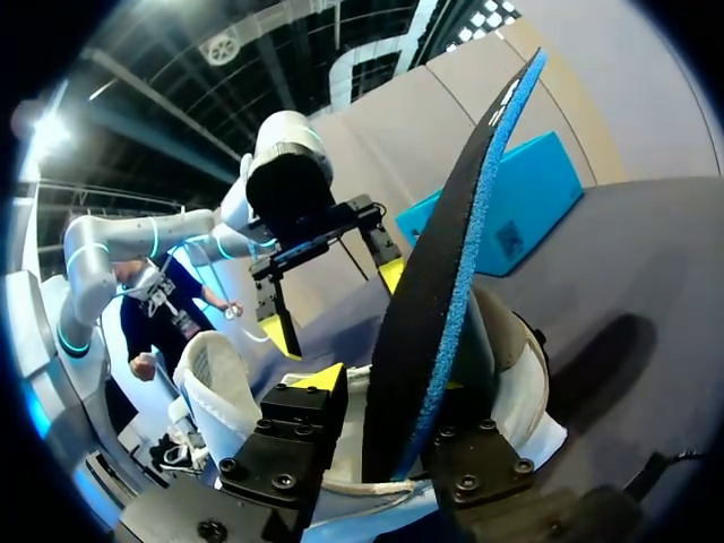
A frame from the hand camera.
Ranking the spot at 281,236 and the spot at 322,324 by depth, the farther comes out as the spot at 322,324.
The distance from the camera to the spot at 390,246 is 186 millimeters.
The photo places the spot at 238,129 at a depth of 3938 millimeters.
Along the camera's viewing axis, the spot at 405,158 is 1688 millimeters out.
